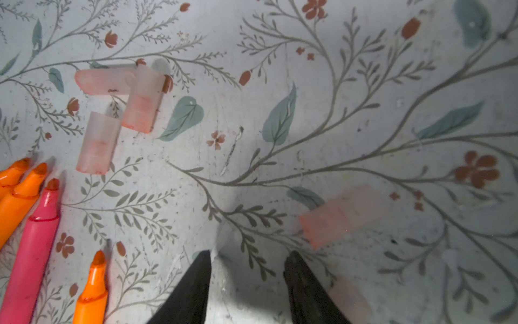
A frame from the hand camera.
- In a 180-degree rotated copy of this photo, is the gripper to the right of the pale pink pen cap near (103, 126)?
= no
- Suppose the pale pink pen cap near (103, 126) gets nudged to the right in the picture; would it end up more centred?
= yes
